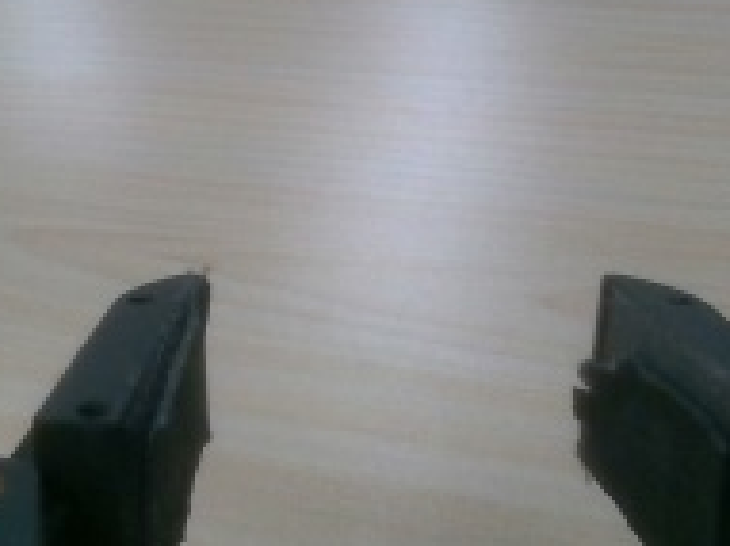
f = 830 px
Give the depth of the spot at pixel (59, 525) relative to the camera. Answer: 6.8 centimetres
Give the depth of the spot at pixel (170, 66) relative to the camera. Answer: 34.3 centimetres
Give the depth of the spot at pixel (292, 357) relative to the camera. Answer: 20.2 centimetres
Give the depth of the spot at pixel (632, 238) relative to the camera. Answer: 24.6 centimetres
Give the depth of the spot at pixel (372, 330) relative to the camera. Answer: 21.1 centimetres
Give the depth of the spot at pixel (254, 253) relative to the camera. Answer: 23.7 centimetres
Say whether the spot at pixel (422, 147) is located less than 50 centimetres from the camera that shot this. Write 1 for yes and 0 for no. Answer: 1
